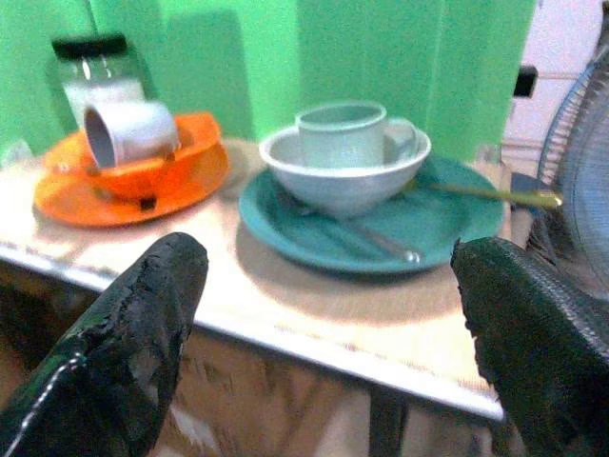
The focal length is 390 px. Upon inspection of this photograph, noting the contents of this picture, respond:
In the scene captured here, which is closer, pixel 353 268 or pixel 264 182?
pixel 353 268

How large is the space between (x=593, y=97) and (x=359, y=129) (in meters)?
0.301

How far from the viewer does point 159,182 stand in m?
0.366

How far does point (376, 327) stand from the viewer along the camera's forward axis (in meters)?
0.234

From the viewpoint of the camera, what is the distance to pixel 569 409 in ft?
0.198

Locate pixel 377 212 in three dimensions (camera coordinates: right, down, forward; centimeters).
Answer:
(6.2, -1.0, 33.2)

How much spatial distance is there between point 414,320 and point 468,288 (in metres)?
0.155

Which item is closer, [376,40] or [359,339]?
[359,339]

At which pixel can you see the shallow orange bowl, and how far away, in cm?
(158, 162), 34.6 cm

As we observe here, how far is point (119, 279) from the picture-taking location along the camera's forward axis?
73mm

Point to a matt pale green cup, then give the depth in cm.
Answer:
(343, 133), 30.6 cm

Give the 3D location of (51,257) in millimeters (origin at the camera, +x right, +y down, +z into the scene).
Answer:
(-206, 26, 311)

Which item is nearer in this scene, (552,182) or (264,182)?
(264,182)

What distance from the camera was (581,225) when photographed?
0.477 meters

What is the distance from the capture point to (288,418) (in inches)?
25.39

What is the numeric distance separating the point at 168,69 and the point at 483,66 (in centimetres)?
40.5

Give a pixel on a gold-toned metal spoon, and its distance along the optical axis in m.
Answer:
(489,196), 0.309 m

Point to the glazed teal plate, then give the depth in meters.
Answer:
(439,223), 0.312 meters

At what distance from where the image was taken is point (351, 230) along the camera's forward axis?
31.7 cm

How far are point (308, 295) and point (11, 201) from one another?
0.351m

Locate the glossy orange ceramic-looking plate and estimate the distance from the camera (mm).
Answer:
(125,193), 374 mm

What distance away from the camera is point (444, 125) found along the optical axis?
423 millimetres

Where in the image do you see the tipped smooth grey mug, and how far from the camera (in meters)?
[128,129], 0.366 meters
